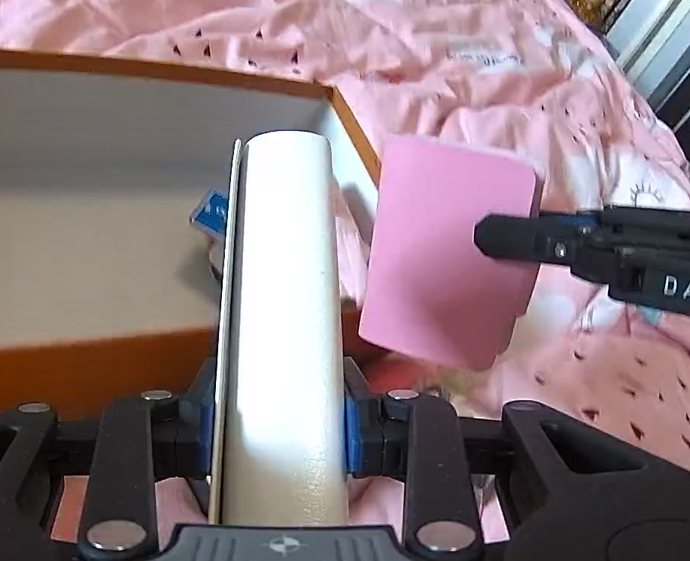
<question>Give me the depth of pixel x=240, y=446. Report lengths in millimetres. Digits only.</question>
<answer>117</answer>
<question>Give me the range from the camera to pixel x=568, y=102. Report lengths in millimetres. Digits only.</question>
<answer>872</answer>
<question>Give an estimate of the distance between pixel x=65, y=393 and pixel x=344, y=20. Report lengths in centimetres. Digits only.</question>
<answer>65.4</answer>
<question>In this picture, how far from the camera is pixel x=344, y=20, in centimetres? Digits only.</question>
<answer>73.5</answer>
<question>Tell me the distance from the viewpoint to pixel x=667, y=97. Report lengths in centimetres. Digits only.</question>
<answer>197.4</answer>
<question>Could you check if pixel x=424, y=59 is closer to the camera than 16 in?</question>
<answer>no</answer>
